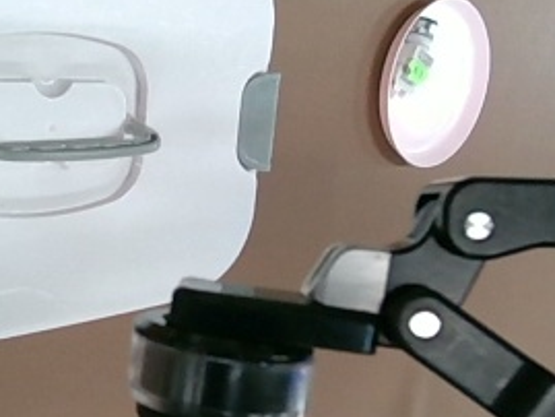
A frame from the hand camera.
[request] How far does the camera sit from point (281, 380)? Measure in inches. Tell me briefly.
[reply] Estimated at 5.5 inches.
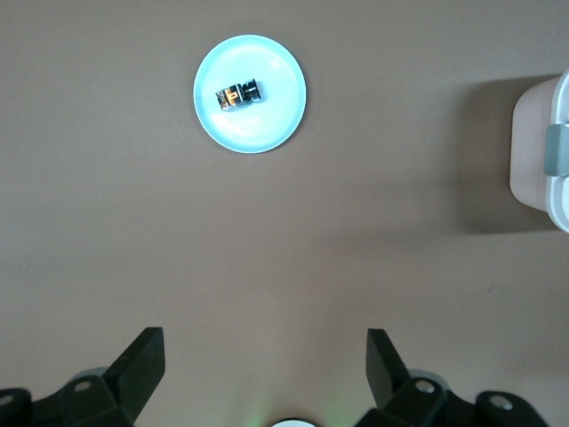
[request] How far does the camera sit from point (423, 125)? Measure in inches. Tell me briefly.
[reply] Estimated at 22.6 inches.
